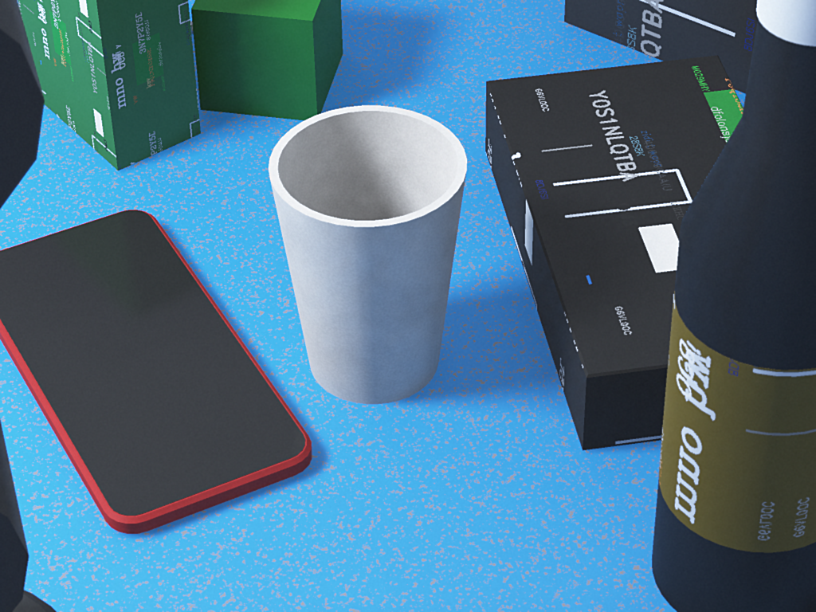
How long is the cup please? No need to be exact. About 10 cm
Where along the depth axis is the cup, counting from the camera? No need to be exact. About 73 cm
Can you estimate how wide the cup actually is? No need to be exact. About 6 cm
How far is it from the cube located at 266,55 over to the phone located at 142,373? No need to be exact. About 17 cm
